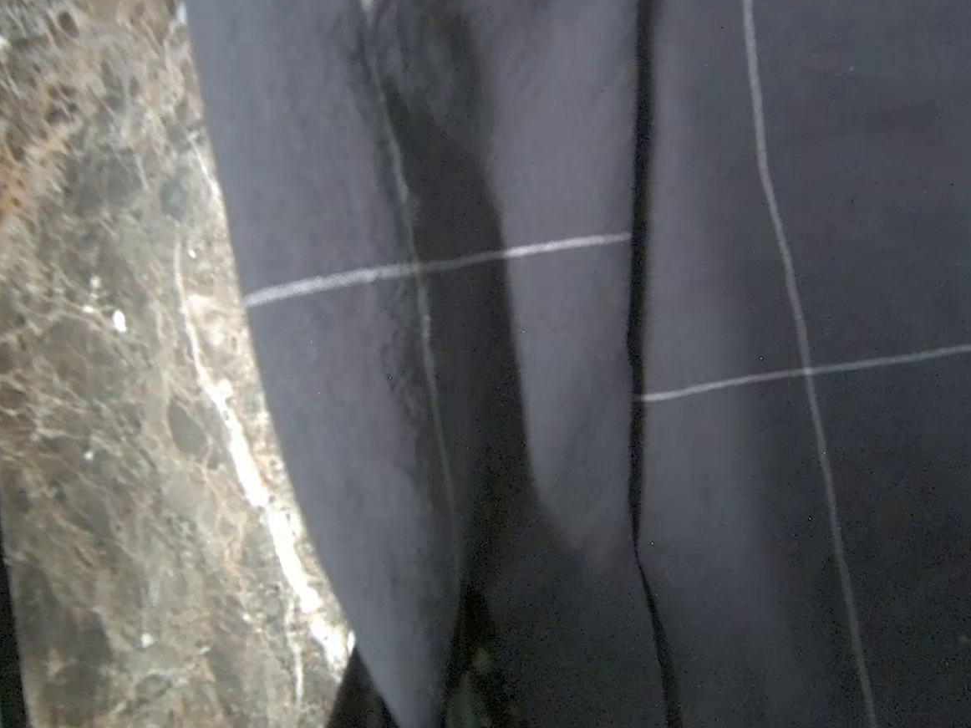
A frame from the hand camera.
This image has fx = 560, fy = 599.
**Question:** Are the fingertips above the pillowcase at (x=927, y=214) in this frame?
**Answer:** no

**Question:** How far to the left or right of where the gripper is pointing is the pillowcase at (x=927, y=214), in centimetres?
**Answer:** right: 10.3

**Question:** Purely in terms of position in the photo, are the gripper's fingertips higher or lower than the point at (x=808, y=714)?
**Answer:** higher

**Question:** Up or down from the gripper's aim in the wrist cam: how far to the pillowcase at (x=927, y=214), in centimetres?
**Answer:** up: 5.0

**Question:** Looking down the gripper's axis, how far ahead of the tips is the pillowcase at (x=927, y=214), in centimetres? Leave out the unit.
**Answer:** 4.7

